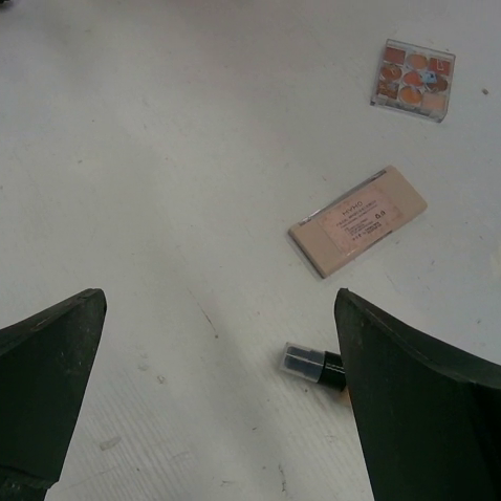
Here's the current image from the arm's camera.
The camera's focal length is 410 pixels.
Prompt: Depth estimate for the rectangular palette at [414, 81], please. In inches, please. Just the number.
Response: 14.5

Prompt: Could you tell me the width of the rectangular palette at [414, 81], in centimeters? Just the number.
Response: 6.6

